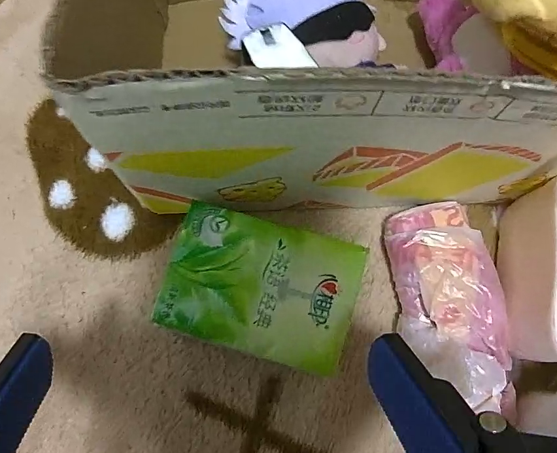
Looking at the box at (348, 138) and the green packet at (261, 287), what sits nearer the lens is the box.
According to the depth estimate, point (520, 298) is 6.3 inches from the camera.
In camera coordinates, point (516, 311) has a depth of 6.3 inches.
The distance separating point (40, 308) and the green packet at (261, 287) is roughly 4.4 inches.
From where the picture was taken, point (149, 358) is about 6.7 inches away.
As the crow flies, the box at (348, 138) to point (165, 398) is 5.2 inches.
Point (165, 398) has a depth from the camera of 6.4 inches.
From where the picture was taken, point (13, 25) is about 8.7 inches away.
